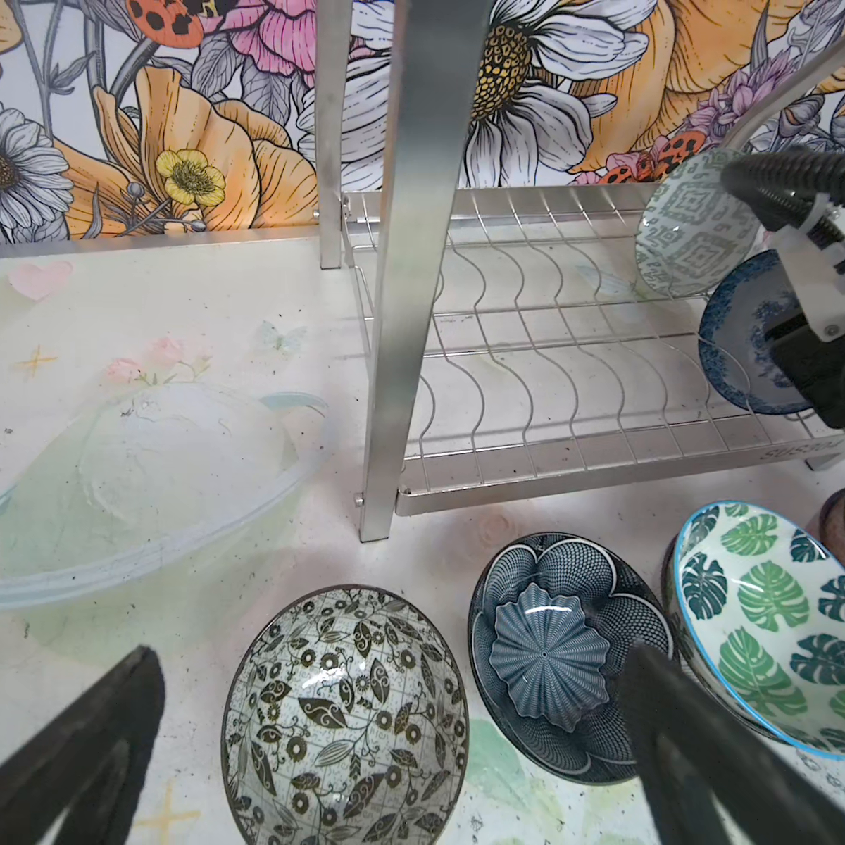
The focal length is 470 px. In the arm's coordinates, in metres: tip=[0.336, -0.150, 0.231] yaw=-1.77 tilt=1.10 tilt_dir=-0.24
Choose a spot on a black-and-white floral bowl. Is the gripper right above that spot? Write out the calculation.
Black-and-white floral bowl: at (348, 721)
Where the gripper would land: (359, 745)
Gap right in the picture ≈ -0.006 m
Gap up in the picture ≈ 0.011 m
Picture right, in the arm's axes = (cos(yaw), sin(yaw)) = (cos(-1.77), sin(-1.77)) = (-0.198, -0.980)
Picture up, in the arm's axes = (-sin(yaw), cos(yaw)) = (0.980, -0.198)
Move = gap right * picture right + gap up * picture up = -0.006 * (-0.198, -0.980) + 0.011 * (0.980, -0.198) = (0.012, 0.004) m
Target = tip + move = (0.336, -0.150) + (0.012, 0.004) = (0.348, -0.146) m
Distance to move = sqrt(0.012^2 + 0.004^2) = 0.013 m
Lined up (within 0.02 m)? 0.013 < 0.02, so yes
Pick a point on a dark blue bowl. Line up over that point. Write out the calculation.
Dark blue bowl: at (549, 651)
Where the gripper would land: (359, 745)
Gap right in the picture ≈ 0.116 m
Gap up in the picture ≈ 0.045 m
Picture right, in the arm's axes = (cos(yaw), sin(yaw)) = (cos(-1.77), sin(-1.77)) = (-0.198, -0.980)
Picture up, in the arm's axes = (-sin(yaw), cos(yaw)) = (0.980, -0.198)
Move = gap right * picture right + gap up * picture up = 0.116 * (-0.198, -0.980) + 0.045 * (0.980, -0.198) = (0.021, -0.123) m
Target = tip + move = (0.336, -0.150) + (0.021, -0.123) = (0.357, -0.273) m
Distance to move = sqrt(0.021^2 + (-0.123)^2) = 0.125 m
Lined up before moving (within 0.02 m)? 0.125 >= 0.02, so no
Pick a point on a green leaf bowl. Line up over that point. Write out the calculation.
Green leaf bowl: at (782, 629)
Where the gripper would land: (359, 745)
Gap right in the picture ≈ 0.261 m
Gap up in the picture ≈ 0.054 m
Picture right, in the arm's axes = (cos(yaw), sin(yaw)) = (cos(-1.77), sin(-1.77)) = (-0.198, -0.980)
Picture up, in the arm's axes = (-sin(yaw), cos(yaw)) = (0.980, -0.198)
Move = gap right * picture right + gap up * picture up = 0.261 * (-0.198, -0.980) + 0.054 * (0.980, -0.198) = (0.001, -0.266) m
Target = tip + move = (0.336, -0.150) + (0.001, -0.266) = (0.337, -0.416) m
Distance to move = sqrt(0.001^2 + (-0.266)^2) = 0.266 m
Lined up before moving (within 0.02 m)? 0.266 >= 0.02, so no
